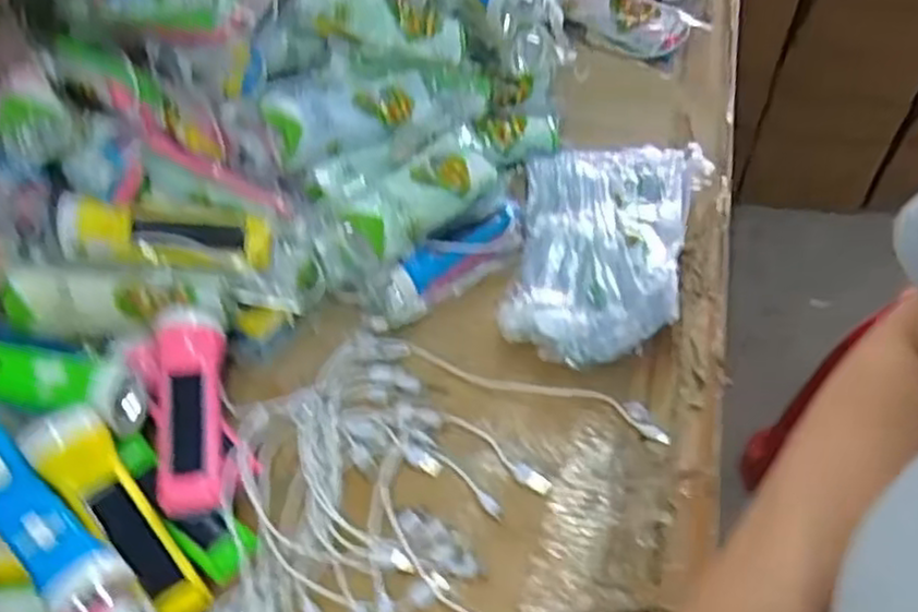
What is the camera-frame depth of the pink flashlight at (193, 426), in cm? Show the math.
Edge pixels: (189, 311), (188, 516)
True span across the line of sight ≈ 15.6 cm
Span in the image = √((189 - 188)² + (516 - 311)²) = 205 px
Focal length ≈ 780 px
Depth = focal length × true span / span in the image = 780 × 15.6 / 205 = 59.4 cm
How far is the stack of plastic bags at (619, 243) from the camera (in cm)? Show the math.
Edge pixels: (605, 150), (605, 364)
True span across the line of sight ≈ 19.3 cm
Span in the image = 364 - 150 = 214 px
Depth = focal length × true span / span in the image = 780 × 19.3 / 214 = 70.3 cm
